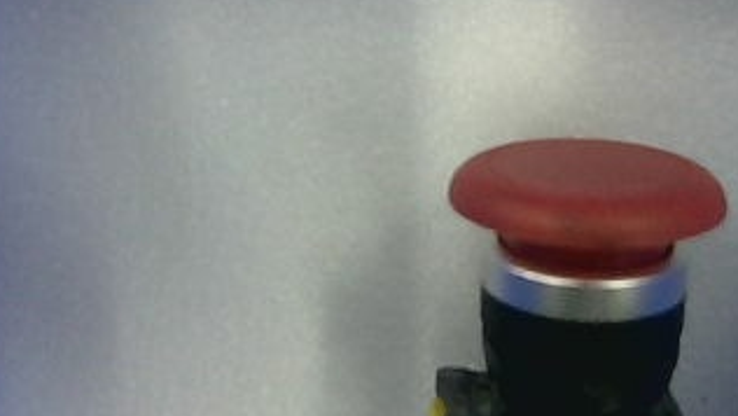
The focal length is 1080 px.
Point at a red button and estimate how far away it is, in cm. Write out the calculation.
Location: (575, 206)
Edge pixels: (451, 198), (721, 216)
Size in pixels = sqrt((721 - 451)^2 + (216 - 198)^2) = 271 px
Physical size: about 4.1 cm
Depth = focal length * physical size / size in pixels = 1080 * 4.1 / 271 = 16.3 cm
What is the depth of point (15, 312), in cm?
18.0
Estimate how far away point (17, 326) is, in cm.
18.0
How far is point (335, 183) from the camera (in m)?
0.18
